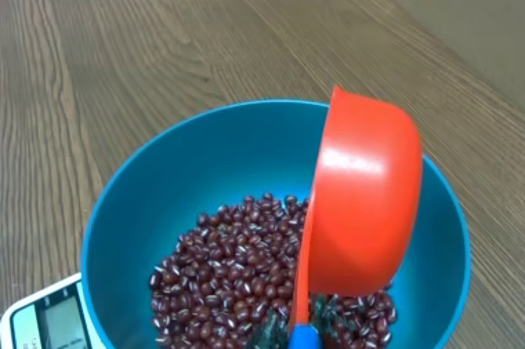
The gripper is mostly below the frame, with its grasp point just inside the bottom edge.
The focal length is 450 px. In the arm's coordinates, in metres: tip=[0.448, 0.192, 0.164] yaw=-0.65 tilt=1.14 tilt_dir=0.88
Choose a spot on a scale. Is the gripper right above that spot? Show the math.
Scale: pixel (54, 342)
Spot straight below the gripper: below the picture
Gap right in the picture ≈ -0.128 m
Gap up in the picture ≈ 0.056 m
Picture right, in the arm's axes = (cos(yaw), sin(yaw)) = (cos(-0.65), sin(-0.65)) = (0.796, -0.605)
Picture up, in the arm's axes = (-sin(yaw), cos(yaw)) = (0.605, 0.796)
Move = gap right * picture right + gap up * picture up = -0.128 * (0.796, -0.605) + 0.056 * (0.605, 0.796) = (-0.068, 0.122) m
Target = tip + move = (0.448, 0.192) + (-0.068, 0.122) = (0.380, 0.314) m
Length of the move = sqrt((-0.068)^2 + 0.122^2) = 0.140 m
Lined up (within 0.02 m)? 0.140 >= 0.02, so no
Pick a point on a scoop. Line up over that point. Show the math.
Scoop: pixel (365, 199)
Spot straight below the gripper: below the picture
Gap right in the picture ≈ 0.013 m
Gap up in the picture ≈ 0.036 m
Picture right, in the arm's axes = (cos(yaw), sin(yaw)) = (cos(-0.65), sin(-0.65)) = (0.796, -0.605)
Picture up, in the arm's axes = (-sin(yaw), cos(yaw)) = (0.605, 0.796)
Move = gap right * picture right + gap up * picture up = 0.013 * (0.796, -0.605) + 0.036 * (0.605, 0.796) = (0.032, 0.021) m
Target = tip + move = (0.448, 0.192) + (0.032, 0.021) = (0.480, 0.213) m
Length of the move = sqrt(0.032^2 + 0.021^2) = 0.038 m
Already lined up (within 0.02 m)? 0.038 >= 0.02, so no
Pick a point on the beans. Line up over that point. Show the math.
Beans: pixel (224, 275)
Spot straight below the gripper: below the picture
Gap right in the picture ≈ -0.035 m
Gap up in the picture ≈ 0.081 m
Picture right, in the arm's axes = (cos(yaw), sin(yaw)) = (cos(-0.65), sin(-0.65)) = (0.796, -0.605)
Picture up, in the arm's axes = (-sin(yaw), cos(yaw)) = (0.605, 0.796)
Move = gap right * picture right + gap up * picture up = -0.035 * (0.796, -0.605) + 0.081 * (0.605, 0.796) = (0.021, 0.086) m
Target = tip + move = (0.448, 0.192) + (0.021, 0.086) = (0.469, 0.278) m
Length of the move = sqrt(0.021^2 + 0.086^2) = 0.089 m
Already lined up (within 0.02 m)? 0.089 >= 0.02, so no
